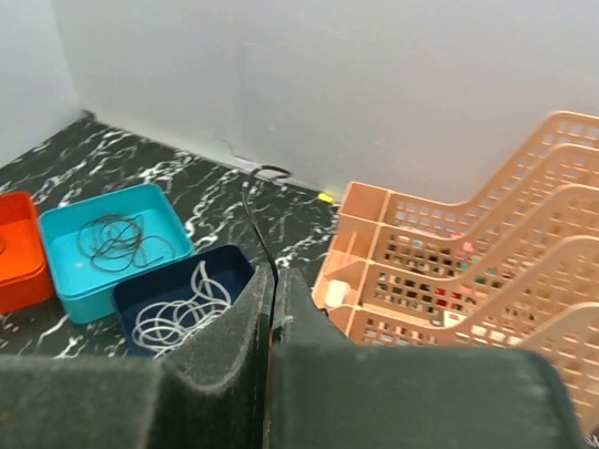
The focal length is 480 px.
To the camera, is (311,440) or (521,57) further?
(521,57)

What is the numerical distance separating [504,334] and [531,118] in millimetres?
310

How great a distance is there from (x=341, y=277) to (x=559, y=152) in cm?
31.0

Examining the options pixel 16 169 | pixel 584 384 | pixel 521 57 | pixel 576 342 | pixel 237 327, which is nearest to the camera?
pixel 237 327

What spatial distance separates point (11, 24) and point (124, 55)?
19.3 cm

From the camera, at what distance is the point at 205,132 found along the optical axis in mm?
936

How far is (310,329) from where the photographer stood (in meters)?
0.092

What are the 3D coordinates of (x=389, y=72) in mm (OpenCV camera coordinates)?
(134, -224, 707)

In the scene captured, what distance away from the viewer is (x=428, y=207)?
759 millimetres

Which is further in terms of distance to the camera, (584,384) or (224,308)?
(224,308)

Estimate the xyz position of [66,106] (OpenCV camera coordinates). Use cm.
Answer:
(-49.5, -25.0, 101.5)

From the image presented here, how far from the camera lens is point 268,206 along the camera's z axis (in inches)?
33.21

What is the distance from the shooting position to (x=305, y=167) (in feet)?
2.891

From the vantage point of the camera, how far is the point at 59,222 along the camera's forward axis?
0.737 metres

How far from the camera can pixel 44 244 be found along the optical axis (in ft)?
2.209

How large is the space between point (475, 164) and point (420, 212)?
0.358 feet

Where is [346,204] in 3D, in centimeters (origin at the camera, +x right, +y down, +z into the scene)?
(7.3, -3.1, 74.1)

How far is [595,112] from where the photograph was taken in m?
0.619

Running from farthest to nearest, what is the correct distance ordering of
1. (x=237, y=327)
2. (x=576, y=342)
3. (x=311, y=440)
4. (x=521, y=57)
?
(x=521, y=57) > (x=576, y=342) > (x=237, y=327) > (x=311, y=440)

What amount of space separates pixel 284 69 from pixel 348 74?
4.39 inches

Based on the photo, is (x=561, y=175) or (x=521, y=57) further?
(x=521, y=57)

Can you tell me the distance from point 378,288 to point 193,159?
465 millimetres

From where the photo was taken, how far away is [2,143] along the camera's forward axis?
0.903 metres
